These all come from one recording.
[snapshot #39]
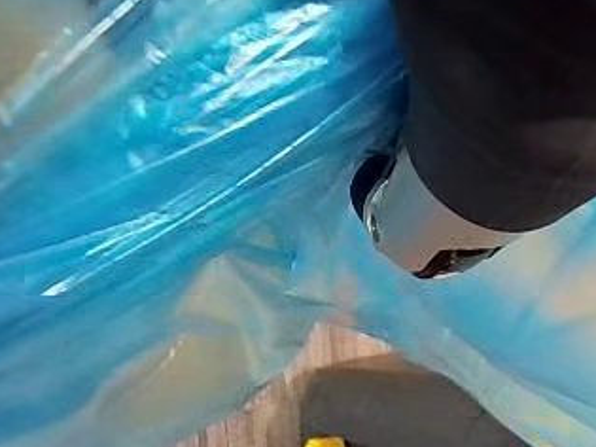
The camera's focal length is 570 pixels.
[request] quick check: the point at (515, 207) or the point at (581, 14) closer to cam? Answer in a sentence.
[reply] Measured from the camera, the closer of the point at (515, 207) and the point at (581, 14) is the point at (581, 14).
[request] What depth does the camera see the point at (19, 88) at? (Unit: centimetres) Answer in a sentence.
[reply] The camera is separated from the point at (19, 88) by 9.7 cm.
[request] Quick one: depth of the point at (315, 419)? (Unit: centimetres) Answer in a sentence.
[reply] The point at (315, 419) is at a depth of 77.3 cm.
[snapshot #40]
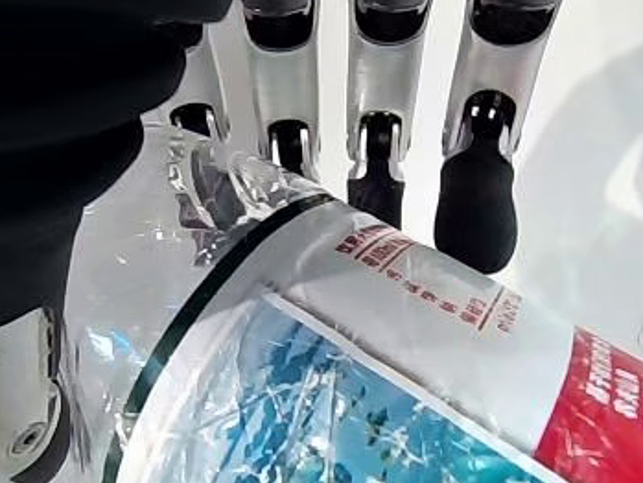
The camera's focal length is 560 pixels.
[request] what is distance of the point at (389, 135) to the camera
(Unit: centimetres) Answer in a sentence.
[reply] The point at (389, 135) appears at a camera distance of 15.7 cm.
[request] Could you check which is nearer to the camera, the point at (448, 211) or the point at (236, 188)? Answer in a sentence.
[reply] Between the point at (236, 188) and the point at (448, 211), the nearer to the camera turns out to be the point at (236, 188).
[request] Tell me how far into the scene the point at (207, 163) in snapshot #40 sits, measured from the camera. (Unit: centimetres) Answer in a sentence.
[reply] Along the camera's viewing axis, the point at (207, 163) in snapshot #40 is 9.7 cm out.
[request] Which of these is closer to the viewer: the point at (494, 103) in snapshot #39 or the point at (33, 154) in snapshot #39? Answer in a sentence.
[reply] Between the point at (33, 154) in snapshot #39 and the point at (494, 103) in snapshot #39, the nearer to the camera turns out to be the point at (494, 103) in snapshot #39.
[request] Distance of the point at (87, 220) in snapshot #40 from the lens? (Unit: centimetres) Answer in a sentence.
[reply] Relative to the camera, the point at (87, 220) in snapshot #40 sits at a depth of 9.1 cm.
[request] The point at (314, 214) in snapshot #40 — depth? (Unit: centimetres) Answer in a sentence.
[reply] The distance between the lens and the point at (314, 214) in snapshot #40 is 9.5 cm.
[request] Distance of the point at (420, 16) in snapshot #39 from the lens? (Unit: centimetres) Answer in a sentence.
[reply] The distance from the camera to the point at (420, 16) in snapshot #39 comes out to 7.0 cm.
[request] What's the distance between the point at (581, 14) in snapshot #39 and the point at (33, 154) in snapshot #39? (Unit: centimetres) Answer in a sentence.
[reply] The distance of the point at (581, 14) in snapshot #39 from the point at (33, 154) in snapshot #39 is about 8.4 cm.
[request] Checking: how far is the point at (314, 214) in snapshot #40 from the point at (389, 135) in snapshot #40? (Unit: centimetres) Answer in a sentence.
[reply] Taking depth into account, the point at (314, 214) in snapshot #40 and the point at (389, 135) in snapshot #40 are 7.0 cm apart.
